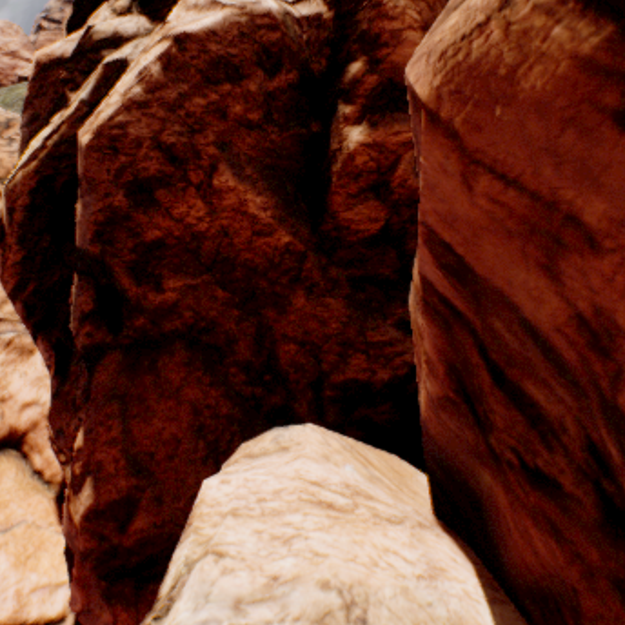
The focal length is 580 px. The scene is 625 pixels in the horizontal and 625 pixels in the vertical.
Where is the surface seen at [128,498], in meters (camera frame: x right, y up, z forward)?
(-2.43, -2.33, 7.89)

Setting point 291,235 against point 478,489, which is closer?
point 478,489

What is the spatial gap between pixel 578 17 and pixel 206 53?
458 centimetres

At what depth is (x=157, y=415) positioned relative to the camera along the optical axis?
789 centimetres

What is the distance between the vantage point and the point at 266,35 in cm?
678

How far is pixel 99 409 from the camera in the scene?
26.2 feet

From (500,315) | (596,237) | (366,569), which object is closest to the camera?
(596,237)

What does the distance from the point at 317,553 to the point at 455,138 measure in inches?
116

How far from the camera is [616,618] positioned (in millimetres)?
3989

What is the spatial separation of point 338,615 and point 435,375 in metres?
1.97

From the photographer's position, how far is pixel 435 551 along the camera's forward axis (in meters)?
5.06

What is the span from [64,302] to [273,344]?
17.9 ft

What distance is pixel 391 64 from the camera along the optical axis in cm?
690

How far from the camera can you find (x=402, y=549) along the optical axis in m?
4.84

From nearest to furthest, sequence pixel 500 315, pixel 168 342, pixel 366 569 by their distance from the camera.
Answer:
1. pixel 500 315
2. pixel 366 569
3. pixel 168 342

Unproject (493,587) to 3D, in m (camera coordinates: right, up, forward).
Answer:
(1.32, -2.01, 5.05)

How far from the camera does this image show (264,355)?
7.91 meters

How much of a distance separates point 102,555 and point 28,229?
17.6 ft

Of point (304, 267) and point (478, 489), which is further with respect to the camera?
point (304, 267)

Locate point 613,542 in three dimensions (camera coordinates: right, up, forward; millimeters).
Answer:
(1678, -1247, 3818)

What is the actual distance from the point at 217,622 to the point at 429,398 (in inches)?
95.9

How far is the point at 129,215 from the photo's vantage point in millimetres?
6853

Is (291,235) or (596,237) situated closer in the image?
(596,237)
